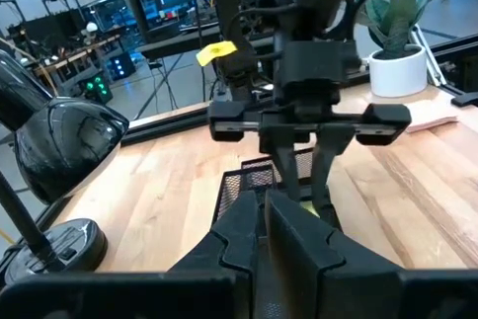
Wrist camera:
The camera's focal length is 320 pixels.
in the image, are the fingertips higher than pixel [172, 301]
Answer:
Yes.
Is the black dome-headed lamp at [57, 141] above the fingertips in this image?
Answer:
Yes.
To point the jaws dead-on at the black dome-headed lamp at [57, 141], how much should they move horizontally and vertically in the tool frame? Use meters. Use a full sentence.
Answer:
The gripper should go 0.186 meters to the left and 0.053 meters down.
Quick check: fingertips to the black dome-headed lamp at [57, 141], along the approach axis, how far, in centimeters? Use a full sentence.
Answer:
The axial distance from the jaws to the black dome-headed lamp at [57, 141] is 21.2 centimeters.
